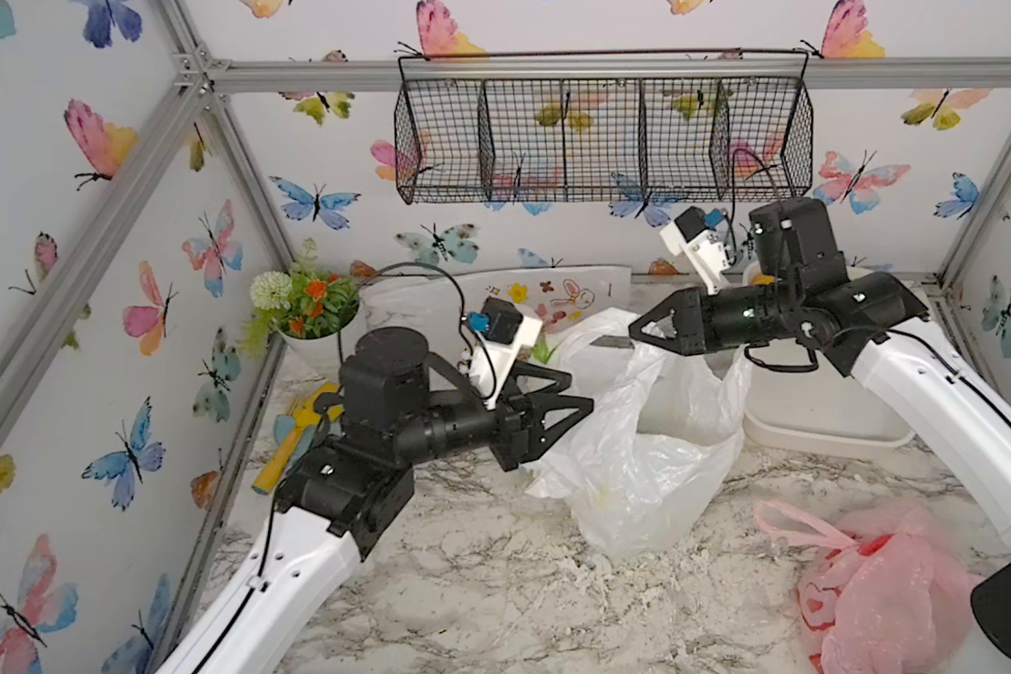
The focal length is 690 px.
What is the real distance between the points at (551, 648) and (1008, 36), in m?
1.001
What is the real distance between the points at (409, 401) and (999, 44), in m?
0.925
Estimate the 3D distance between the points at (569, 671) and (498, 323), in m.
0.484
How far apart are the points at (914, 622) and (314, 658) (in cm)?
68.9
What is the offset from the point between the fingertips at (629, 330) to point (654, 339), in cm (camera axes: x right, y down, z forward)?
2.4, 1.0, -2.8
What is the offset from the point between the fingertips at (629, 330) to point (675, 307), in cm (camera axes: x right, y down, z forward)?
4.4, -2.2, -4.8
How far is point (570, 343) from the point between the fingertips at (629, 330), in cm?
7.1
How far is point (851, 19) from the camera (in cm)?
92.3
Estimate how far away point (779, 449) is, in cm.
101.2
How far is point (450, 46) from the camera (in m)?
0.948
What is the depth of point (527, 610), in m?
0.869
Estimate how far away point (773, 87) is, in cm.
94.9
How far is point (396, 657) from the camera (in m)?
0.836
